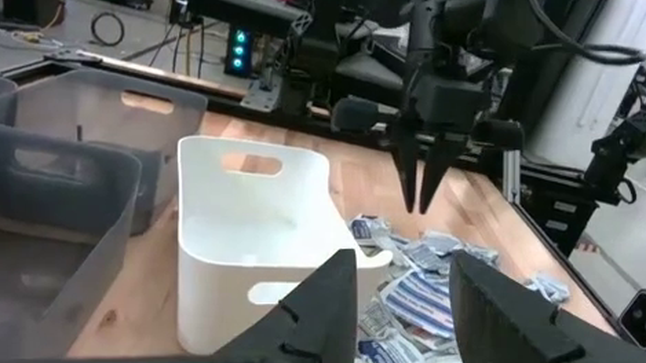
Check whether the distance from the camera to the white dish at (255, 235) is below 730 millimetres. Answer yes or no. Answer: Yes
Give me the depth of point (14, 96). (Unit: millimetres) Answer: About 440 millimetres from the camera.
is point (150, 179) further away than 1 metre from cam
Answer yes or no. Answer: No
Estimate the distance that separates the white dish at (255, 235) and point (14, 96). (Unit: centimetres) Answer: Best guess: 25.5 centimetres.
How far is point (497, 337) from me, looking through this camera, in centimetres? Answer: The camera is 7.4 centimetres from point (497, 337).
